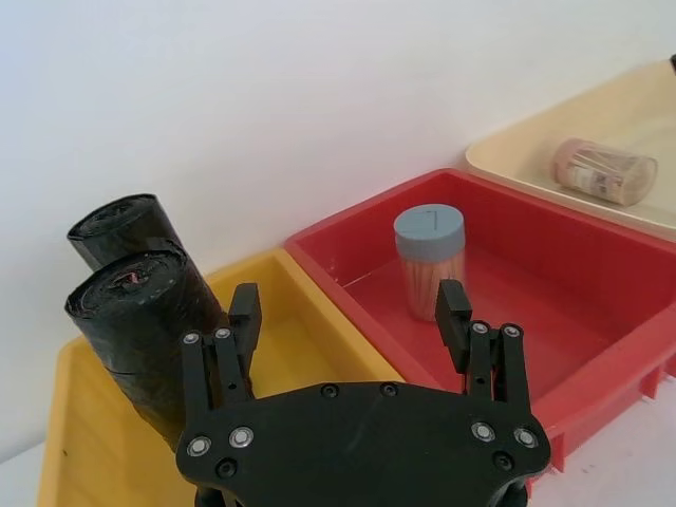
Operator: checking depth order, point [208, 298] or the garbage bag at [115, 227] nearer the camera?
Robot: point [208, 298]
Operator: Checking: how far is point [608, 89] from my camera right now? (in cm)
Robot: 50.6
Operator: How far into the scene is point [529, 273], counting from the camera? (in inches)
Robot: 14.3
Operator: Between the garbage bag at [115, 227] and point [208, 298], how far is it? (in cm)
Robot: 7.9
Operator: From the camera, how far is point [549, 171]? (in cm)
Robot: 48.2
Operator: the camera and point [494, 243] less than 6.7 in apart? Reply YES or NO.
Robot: NO
